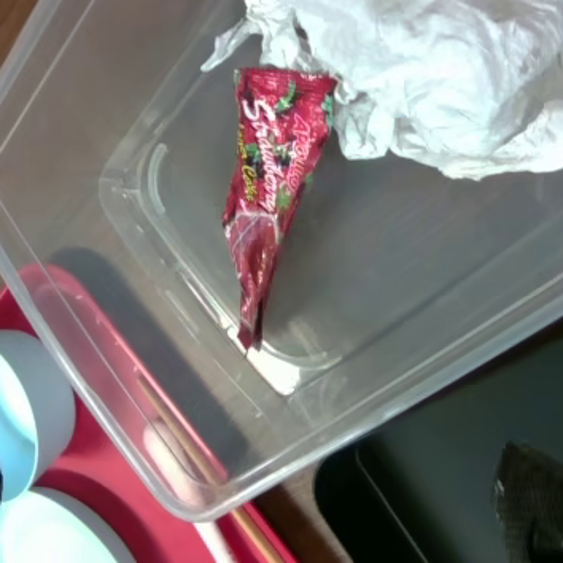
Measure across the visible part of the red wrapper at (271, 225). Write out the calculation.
Actual size ≈ 13.5 cm
Edge pixels: (260, 342), (287, 70)
Apparent size = √((287 − 260)² + (342 − 70)²) = 273 px
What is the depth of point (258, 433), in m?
0.293
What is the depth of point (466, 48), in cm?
15.2
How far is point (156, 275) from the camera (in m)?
0.305
